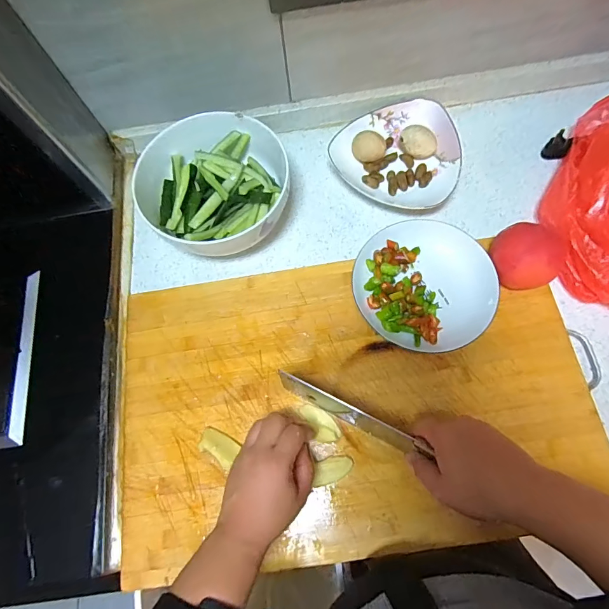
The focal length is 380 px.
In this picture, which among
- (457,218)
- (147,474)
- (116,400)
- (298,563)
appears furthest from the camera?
(457,218)

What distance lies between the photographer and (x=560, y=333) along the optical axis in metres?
0.48

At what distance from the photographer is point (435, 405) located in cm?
45.5

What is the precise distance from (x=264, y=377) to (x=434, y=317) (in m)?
0.22

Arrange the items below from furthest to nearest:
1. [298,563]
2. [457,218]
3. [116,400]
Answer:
1. [457,218]
2. [116,400]
3. [298,563]

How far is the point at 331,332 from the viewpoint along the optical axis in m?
0.50

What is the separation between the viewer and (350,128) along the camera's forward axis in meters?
0.59

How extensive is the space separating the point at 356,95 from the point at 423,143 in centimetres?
13.4

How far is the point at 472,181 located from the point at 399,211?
125mm

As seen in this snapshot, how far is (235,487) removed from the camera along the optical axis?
1.209 feet

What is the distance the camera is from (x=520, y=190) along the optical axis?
57.1cm

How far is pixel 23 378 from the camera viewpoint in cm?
51.5

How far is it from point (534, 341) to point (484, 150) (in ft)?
1.02

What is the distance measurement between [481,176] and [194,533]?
61.8 cm

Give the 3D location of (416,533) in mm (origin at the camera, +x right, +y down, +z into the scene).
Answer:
(120, 245, 410)

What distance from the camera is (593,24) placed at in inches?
21.39

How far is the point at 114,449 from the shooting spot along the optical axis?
0.48 m

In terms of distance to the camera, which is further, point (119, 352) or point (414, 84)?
point (414, 84)

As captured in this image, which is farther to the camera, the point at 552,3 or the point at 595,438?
the point at 552,3

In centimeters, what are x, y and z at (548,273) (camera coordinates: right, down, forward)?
(28.2, -3.6, 44.3)

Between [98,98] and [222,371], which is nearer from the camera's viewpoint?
[222,371]

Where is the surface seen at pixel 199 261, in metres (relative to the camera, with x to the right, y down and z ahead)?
(-0.154, -0.063, 0.565)

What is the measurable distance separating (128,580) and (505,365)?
0.50 m
